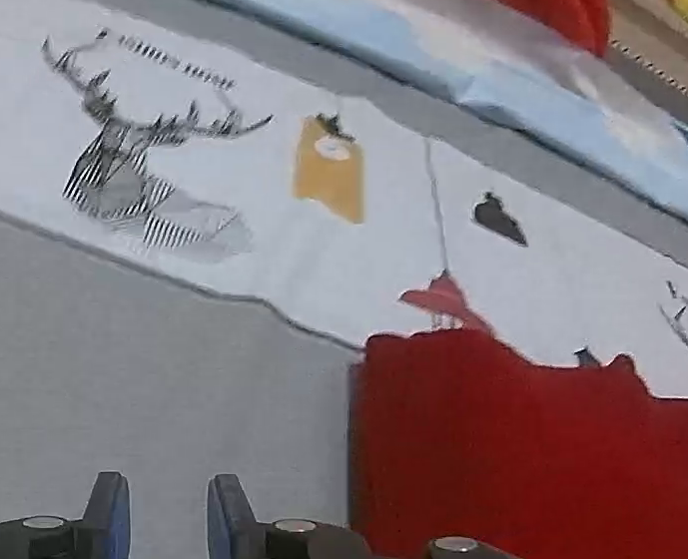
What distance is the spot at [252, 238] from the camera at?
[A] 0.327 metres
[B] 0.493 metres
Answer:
B
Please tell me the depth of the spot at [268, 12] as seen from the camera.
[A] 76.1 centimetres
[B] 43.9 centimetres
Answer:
A
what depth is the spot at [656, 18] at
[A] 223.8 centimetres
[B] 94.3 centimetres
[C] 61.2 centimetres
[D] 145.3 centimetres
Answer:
D
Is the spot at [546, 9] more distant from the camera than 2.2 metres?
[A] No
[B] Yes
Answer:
A
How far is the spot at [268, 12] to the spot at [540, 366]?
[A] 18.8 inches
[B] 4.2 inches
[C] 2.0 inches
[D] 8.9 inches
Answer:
A
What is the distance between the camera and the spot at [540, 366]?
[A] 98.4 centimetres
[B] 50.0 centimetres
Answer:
B
